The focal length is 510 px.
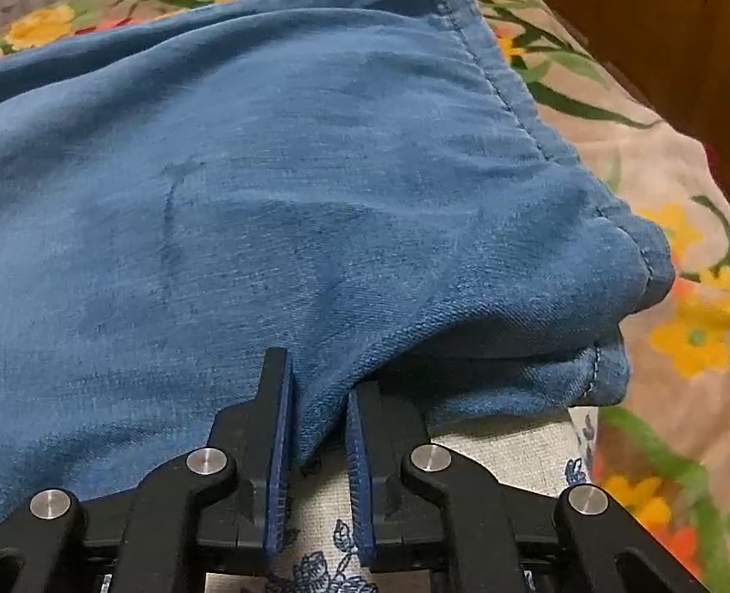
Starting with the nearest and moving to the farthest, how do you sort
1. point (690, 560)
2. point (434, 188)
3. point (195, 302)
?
1. point (195, 302)
2. point (434, 188)
3. point (690, 560)

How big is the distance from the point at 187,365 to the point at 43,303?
0.171ft

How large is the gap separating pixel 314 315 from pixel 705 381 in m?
0.405

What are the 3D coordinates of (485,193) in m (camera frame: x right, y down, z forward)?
(0.037, -0.030, 0.148)

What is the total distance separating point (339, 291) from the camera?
0.125 metres

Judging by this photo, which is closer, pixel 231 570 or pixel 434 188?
pixel 231 570

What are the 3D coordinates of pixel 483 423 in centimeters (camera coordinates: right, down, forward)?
(3.0, 3.2, 12.4)

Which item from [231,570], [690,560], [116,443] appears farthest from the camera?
[690,560]

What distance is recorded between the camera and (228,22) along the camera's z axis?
19.7cm

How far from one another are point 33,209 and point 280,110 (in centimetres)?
9.7

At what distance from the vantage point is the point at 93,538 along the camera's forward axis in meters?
0.062

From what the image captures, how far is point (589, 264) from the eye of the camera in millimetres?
119

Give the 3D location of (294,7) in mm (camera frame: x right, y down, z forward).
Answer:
(-32, -140, 217)

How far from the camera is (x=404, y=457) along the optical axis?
0.265 feet

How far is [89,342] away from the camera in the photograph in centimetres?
12.2

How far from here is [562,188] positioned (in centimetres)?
13.6

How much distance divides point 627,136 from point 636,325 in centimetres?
27.9

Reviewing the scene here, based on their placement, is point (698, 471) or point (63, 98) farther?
point (698, 471)

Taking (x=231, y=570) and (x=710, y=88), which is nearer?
(x=231, y=570)

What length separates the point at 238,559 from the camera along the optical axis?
6.6 centimetres

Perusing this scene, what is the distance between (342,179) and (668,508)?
364 mm

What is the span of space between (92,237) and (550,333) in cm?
13.4

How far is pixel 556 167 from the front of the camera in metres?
0.155
